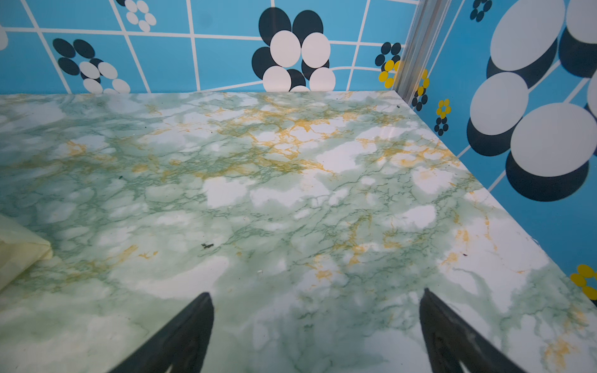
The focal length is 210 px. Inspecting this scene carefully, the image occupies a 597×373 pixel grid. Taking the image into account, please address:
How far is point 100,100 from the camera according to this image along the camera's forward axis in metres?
0.34

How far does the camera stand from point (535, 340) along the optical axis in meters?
0.14

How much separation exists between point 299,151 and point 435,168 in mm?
176

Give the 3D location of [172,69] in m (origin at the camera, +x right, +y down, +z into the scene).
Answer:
(-0.218, -0.192, 0.384)

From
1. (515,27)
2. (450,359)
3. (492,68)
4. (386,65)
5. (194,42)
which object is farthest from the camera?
(386,65)

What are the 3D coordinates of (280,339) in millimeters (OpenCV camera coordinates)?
(-11, 97, 147)

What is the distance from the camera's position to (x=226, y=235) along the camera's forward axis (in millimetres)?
196

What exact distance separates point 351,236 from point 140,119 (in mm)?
324

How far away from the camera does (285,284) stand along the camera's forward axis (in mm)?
169

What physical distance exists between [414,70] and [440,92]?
74 millimetres

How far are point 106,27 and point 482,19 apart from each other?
0.56 meters

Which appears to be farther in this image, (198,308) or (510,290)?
(510,290)

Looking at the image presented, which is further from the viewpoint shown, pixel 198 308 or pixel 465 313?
pixel 465 313

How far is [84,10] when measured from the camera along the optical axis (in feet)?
1.07

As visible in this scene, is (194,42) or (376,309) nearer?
(376,309)

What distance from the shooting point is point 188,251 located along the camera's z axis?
18.7cm

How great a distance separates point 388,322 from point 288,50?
410 millimetres

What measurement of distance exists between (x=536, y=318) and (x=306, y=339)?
0.18 meters

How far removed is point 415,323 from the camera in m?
0.15

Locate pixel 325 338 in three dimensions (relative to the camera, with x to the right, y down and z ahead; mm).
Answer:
(19, 98, 146)

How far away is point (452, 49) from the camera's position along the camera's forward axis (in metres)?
0.33

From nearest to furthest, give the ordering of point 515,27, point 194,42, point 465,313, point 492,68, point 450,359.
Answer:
point 450,359 → point 465,313 → point 515,27 → point 492,68 → point 194,42

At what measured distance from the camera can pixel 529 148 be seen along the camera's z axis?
0.781ft
